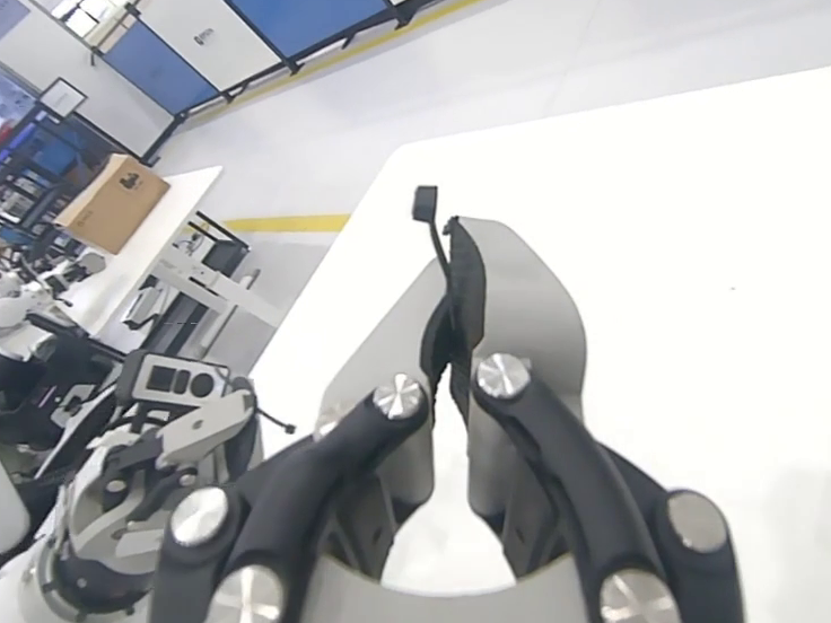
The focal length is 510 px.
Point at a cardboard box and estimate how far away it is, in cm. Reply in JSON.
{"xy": [114, 204], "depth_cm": 164.4}
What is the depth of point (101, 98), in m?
4.341
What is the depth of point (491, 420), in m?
0.085
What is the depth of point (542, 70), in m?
1.991
